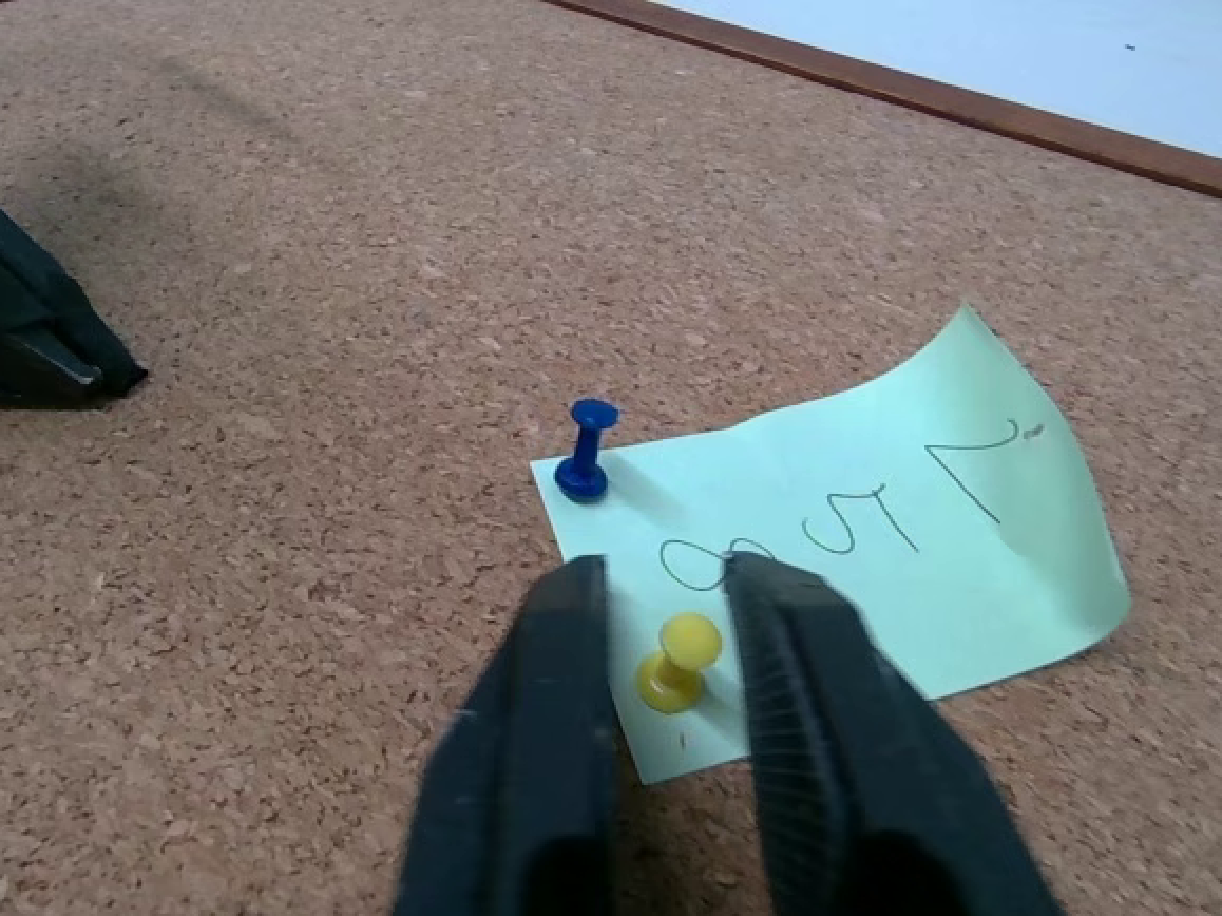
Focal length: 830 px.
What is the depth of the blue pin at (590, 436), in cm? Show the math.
Actual size ≈ 1.5 cm
Opposite edges: (575, 501), (600, 399)
Size in pixels = √((600 - 575)² + (501 - 399)²) = 105 px
Depth = focal length × actual size / size in pixels = 830 × 1.5 / 105 = 11.9 cm
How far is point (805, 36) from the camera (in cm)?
27.9
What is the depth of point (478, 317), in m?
0.15
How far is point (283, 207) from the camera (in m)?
0.17
